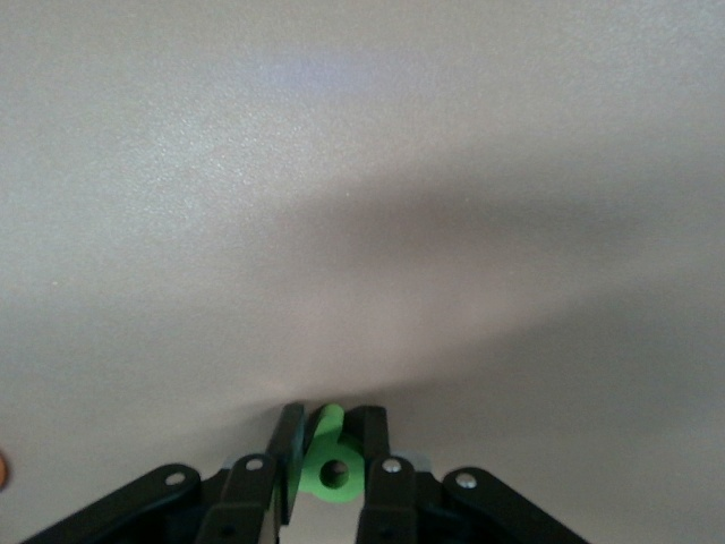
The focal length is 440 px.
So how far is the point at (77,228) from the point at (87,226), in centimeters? 0.4 cm
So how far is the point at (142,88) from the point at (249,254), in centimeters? 6.3 cm
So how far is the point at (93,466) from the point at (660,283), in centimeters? 21.8 cm
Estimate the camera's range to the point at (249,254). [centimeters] 15.0 cm
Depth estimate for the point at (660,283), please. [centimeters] 14.6 cm
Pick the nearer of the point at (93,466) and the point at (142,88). the point at (142,88)
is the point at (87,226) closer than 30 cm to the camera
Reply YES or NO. YES
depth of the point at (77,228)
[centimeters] 15.1 cm
